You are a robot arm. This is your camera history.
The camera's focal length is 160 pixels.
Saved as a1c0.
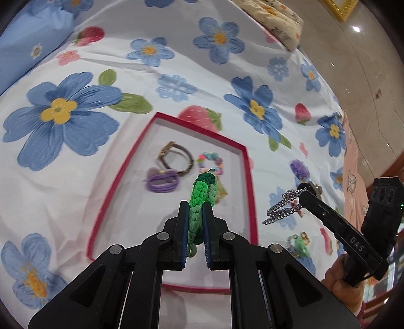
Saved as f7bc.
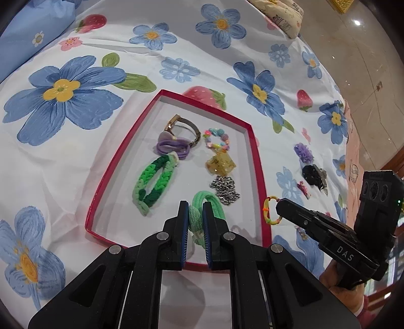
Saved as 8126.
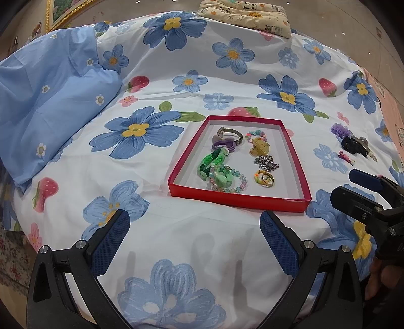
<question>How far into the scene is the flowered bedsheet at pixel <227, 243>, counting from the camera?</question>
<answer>Roughly 5.6 inches.</answer>
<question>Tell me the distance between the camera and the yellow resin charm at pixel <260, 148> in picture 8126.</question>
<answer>Roughly 11.4 inches.</answer>
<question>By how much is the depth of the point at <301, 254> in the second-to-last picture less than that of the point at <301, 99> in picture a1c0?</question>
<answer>13.4 inches.</answer>
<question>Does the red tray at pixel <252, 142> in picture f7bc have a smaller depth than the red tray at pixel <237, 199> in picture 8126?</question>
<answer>No.</answer>
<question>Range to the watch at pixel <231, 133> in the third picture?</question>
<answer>Roughly 14.8 inches.</answer>
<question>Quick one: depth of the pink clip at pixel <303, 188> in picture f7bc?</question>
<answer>Roughly 12.8 inches.</answer>
